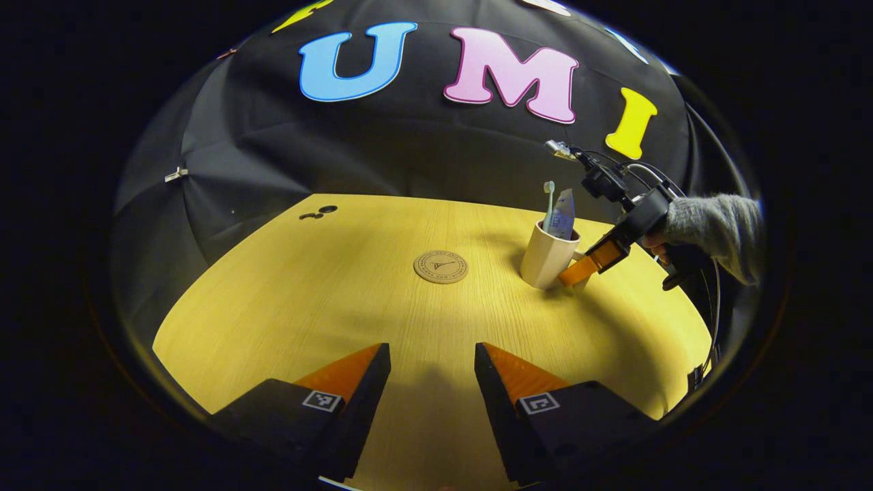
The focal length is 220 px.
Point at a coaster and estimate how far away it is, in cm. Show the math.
Location: (440, 266)
Endpoints: (414, 266), (467, 266)
Span in the image = 467 - 414 = 53 px
Real span ≈ 9.1 cm
Distance = focal length × real span / span in the image = 220 × 9.1 / 53 = 37.8 cm
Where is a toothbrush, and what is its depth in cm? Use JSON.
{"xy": [547, 226], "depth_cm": 32.4}
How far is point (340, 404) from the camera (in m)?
0.065
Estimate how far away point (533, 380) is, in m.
0.090
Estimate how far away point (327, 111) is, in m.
0.413
